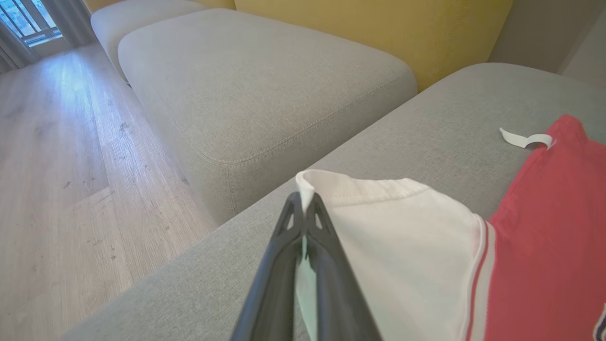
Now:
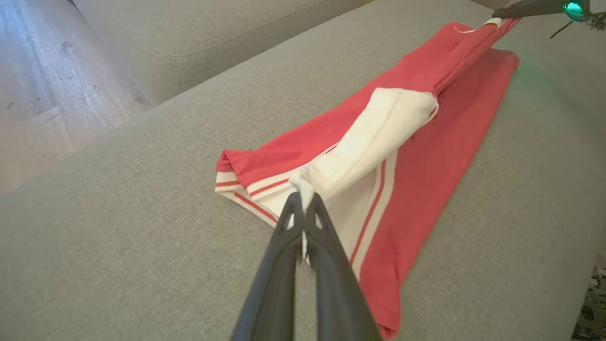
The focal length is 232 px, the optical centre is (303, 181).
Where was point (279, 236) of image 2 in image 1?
on the gripper
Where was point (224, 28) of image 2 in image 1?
[280, 129]
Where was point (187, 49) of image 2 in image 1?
[241, 156]
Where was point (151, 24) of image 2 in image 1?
[204, 127]
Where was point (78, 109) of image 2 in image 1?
[127, 190]
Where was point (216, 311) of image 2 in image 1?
out of view
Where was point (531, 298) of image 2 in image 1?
out of view
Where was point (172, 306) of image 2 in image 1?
out of view
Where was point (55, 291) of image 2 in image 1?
out of view
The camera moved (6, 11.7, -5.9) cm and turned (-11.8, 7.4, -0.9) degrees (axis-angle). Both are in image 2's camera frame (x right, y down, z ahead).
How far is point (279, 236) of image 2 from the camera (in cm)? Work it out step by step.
Same point in image 1: it moves with the camera, so can't triangulate
Estimated depth ≈ 7.8 cm
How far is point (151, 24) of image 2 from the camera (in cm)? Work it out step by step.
Same point in image 1: (204, 127)
Lens distortion: too large to triangulate
Estimated depth ≈ 42.3 cm
